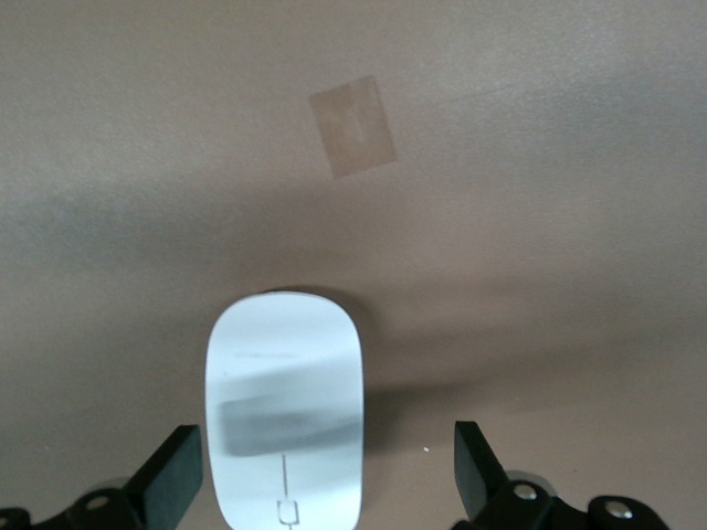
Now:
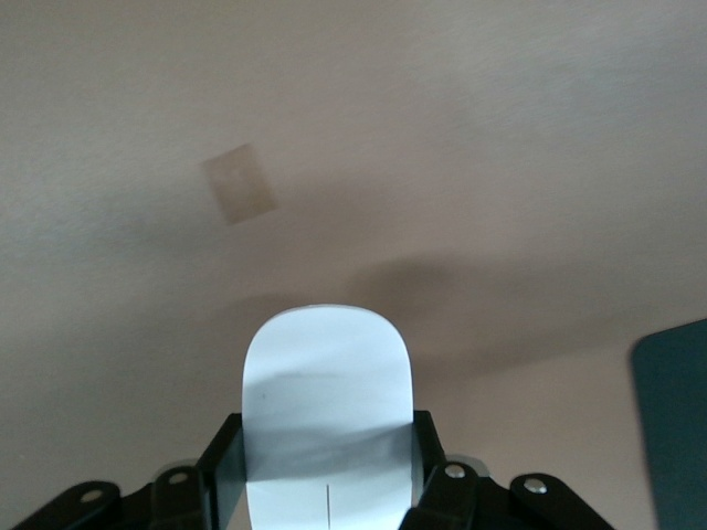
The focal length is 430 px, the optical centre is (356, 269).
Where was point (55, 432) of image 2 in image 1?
[91, 420]
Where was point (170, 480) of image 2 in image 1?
on the gripper
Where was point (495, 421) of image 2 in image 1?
[620, 438]
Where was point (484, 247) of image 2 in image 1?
[638, 227]
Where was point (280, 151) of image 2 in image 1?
[409, 90]
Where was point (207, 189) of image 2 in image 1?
[313, 130]
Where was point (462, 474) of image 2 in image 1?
on the gripper
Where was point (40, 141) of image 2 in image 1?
[113, 56]
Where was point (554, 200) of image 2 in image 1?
out of view
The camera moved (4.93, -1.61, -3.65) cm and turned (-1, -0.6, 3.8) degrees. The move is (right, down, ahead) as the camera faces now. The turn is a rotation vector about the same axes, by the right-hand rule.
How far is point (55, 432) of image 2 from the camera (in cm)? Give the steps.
Match in image 1: (91, 420)
Lens distortion: small
With the camera's turn undone = (91, 420) rotated by (1, 0.6, -3.8) degrees = (109, 428)
Shift in x = 109 - 55 = 54 px
Pixels from centre = 109 - 356 = -247 px
Depth = (focal length × move right - pixels from centre × move ahead) / shift = (430 × 4.93 - (-247) × (-3.65)) / 54 = (2119.9 - 901.55) / 54 = 1218.35 / 54 = 22.6 cm
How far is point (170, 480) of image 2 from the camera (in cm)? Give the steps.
Match in image 1: it moves with the camera, so can't triangulate
Depth by eye ≈ 11.1 cm
